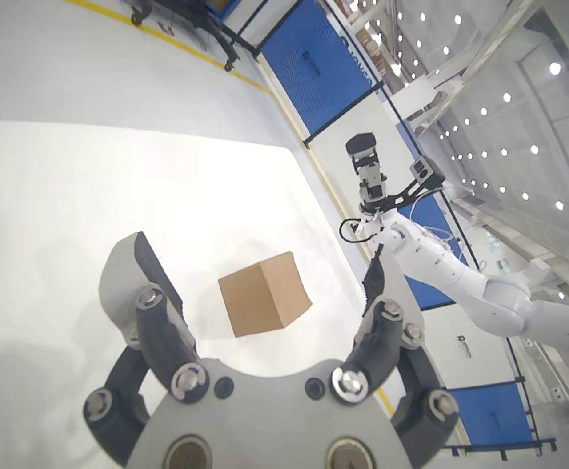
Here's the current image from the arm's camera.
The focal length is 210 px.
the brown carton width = 10.5 cm
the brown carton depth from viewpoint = 24.5 cm
